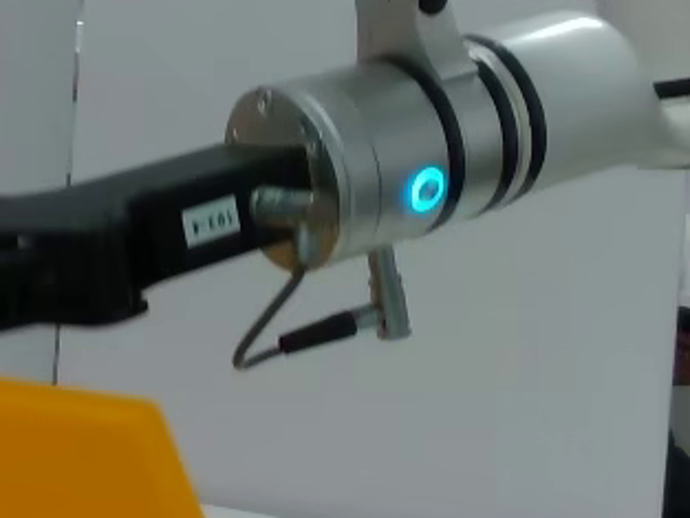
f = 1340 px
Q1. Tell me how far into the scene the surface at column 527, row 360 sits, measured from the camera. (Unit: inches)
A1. Around 33.5 inches.

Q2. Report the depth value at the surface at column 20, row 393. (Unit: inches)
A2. It's roughly 21.9 inches from the lens.

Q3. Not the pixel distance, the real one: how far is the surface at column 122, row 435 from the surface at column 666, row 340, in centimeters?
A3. About 40.6 centimeters apart.

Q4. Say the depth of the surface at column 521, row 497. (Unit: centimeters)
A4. Roughly 85.4 centimeters.

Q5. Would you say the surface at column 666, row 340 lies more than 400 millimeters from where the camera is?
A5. Yes

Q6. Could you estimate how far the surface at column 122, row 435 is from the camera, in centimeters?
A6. That's 53.7 centimeters.

